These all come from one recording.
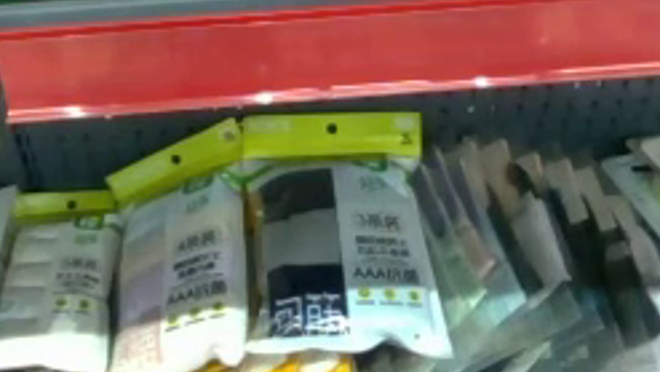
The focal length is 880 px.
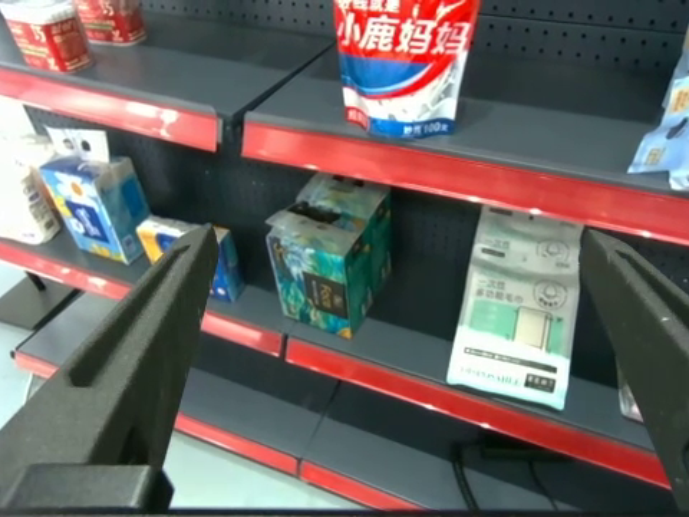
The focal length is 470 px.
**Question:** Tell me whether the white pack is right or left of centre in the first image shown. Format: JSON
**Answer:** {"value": "left"}

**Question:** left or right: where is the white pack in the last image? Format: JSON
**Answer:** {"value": "right"}

